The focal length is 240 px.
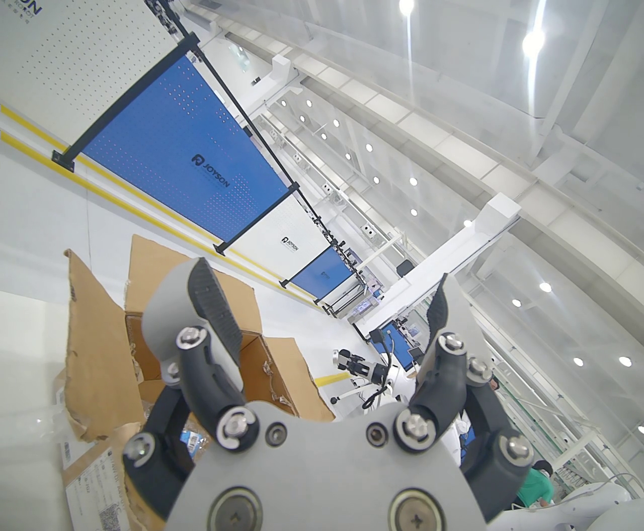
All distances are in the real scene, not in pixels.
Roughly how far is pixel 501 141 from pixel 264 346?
9060 millimetres

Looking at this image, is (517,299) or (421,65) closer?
(421,65)

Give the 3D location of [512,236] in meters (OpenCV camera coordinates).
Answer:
(5.686, -0.913, 7.238)

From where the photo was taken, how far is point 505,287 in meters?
8.798

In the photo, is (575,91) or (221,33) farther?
(221,33)

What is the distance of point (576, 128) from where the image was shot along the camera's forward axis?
17.194 feet

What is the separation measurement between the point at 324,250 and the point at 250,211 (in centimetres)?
155.5

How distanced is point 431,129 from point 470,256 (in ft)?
14.520

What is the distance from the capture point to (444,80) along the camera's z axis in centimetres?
693.0

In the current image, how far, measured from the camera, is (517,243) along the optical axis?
724.4cm

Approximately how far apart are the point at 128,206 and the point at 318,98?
12040 mm

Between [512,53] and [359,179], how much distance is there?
22.386 ft

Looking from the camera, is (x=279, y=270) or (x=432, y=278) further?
(x=432, y=278)

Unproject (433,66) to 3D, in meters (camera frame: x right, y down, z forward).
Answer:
(3.134, -5.986, 6.880)

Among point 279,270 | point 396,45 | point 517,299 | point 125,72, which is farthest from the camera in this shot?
point 517,299

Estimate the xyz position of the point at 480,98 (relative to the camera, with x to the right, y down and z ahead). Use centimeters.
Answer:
(428.8, -472.4, 647.0)

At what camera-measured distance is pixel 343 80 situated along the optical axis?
973.6 cm

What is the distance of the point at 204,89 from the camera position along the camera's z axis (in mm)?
1624

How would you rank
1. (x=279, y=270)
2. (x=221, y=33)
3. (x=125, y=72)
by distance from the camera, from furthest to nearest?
1. (x=221, y=33)
2. (x=279, y=270)
3. (x=125, y=72)

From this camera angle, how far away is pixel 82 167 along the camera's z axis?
1.565 meters

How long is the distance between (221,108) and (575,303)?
9761 millimetres

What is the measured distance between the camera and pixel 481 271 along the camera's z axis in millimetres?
9161

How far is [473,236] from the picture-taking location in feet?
24.036
